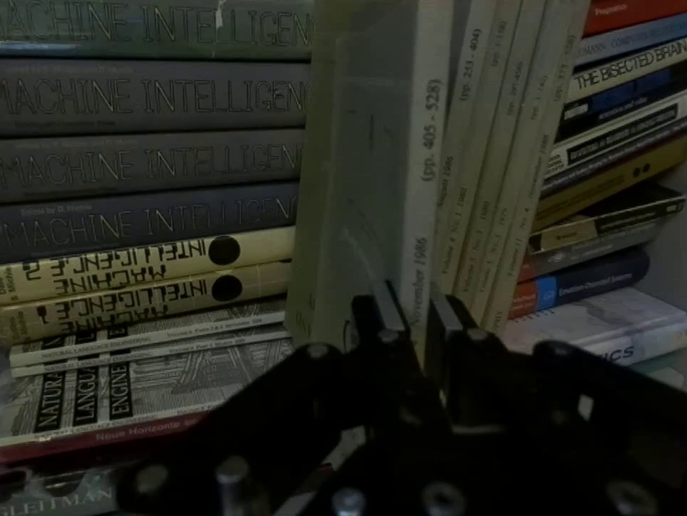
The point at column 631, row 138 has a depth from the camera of 19.0 inches.
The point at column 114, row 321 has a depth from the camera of 13.4 inches.
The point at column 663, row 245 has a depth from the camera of 22.3 inches.
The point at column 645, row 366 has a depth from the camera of 21.2 inches.
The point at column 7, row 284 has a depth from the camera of 12.0 inches.
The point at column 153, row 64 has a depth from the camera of 11.3 inches.
